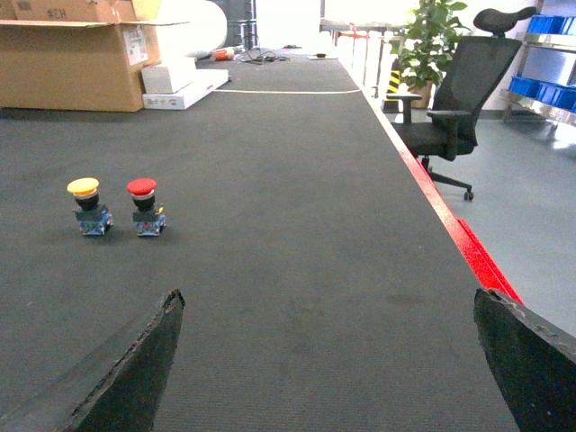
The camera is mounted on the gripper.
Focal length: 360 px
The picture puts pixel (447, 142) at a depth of 202.4 cm.
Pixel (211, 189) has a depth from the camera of 67.0 cm.
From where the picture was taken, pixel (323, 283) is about 44.1 cm away.
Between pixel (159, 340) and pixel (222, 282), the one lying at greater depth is pixel (222, 282).
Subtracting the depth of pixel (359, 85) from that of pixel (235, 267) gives -107.8 cm.
